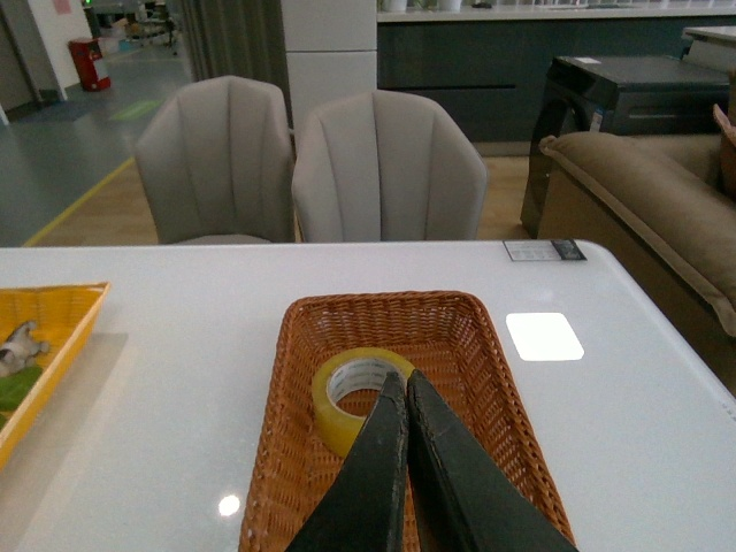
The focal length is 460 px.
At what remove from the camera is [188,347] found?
0.617 meters

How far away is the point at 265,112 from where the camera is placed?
4.221 feet

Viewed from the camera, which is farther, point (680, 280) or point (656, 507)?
point (680, 280)

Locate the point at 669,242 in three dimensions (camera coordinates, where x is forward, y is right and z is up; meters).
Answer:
(1.051, 0.699, 0.090)

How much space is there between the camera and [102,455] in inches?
18.90

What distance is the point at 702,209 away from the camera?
41.33 inches

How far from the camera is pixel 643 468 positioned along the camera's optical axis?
46.6 centimetres

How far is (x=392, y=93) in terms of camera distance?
1.127 metres

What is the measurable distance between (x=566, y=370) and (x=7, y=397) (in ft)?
2.179

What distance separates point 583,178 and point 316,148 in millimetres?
857

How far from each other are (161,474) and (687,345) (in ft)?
2.226

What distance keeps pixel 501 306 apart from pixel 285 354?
1.137 ft

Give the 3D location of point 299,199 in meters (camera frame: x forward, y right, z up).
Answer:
(1.045, -0.156, 0.186)

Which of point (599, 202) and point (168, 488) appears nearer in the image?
point (168, 488)

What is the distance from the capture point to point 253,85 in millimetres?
1306

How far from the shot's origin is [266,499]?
1.198 ft

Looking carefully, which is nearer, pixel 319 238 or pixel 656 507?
pixel 656 507

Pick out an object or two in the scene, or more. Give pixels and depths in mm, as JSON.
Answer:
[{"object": "basket", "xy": [483, 380], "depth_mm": 496}, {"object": "tape", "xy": [351, 397], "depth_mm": 519}]
